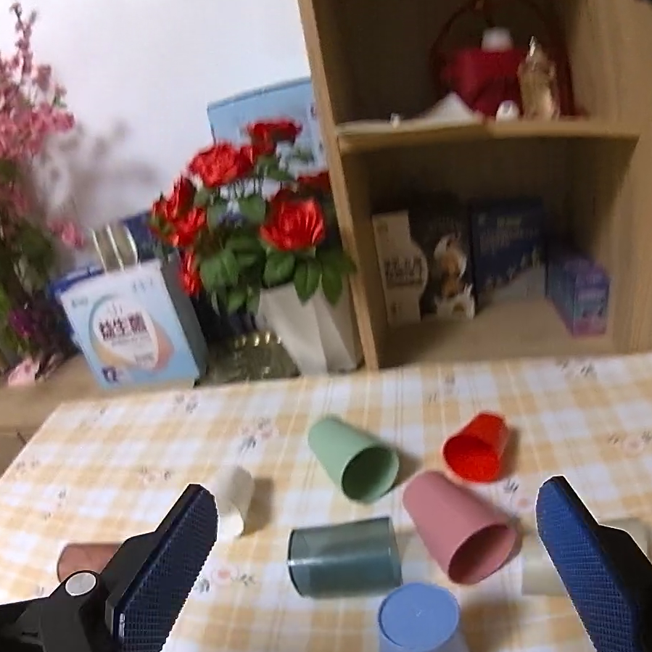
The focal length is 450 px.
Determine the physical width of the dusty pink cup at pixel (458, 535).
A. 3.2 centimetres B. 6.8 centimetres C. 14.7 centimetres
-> B
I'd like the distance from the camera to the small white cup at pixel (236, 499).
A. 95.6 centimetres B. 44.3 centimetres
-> B
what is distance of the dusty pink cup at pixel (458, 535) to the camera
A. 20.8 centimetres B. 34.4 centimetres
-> B
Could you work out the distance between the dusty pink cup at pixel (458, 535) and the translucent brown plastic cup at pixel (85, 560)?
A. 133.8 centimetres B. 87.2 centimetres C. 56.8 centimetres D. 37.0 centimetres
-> D
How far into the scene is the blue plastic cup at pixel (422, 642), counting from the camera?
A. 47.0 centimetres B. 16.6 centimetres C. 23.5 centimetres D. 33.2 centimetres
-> C
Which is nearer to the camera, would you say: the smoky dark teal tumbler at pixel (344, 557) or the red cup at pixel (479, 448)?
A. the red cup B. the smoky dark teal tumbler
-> B
